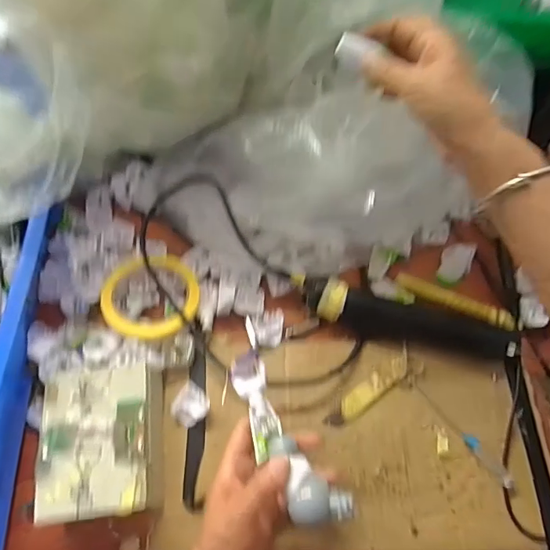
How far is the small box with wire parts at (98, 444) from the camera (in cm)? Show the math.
Edges: (98, 368), (97, 518)
Actual size parallel to the image plane ~ 13.6 cm
Size in pixels = sqrt((98 - 97)**2 + (518 - 368)**2) = 150 px
Focal length ~ 450 px
Depth = focal length * actual size / size in pixels = 450 * 13.6 / 150 = 40.8 cm
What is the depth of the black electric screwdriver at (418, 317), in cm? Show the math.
Edges: (303, 295), (514, 352)
Actual size parallel to the image plane ~ 22.3 cm
Size in pixels = sqrt((514 - 303)**2 + (352 - 295)**2) = 219 px
Depth = focal length * actual size / size in pixels = 450 * 22.3 / 219 = 45.8 cm
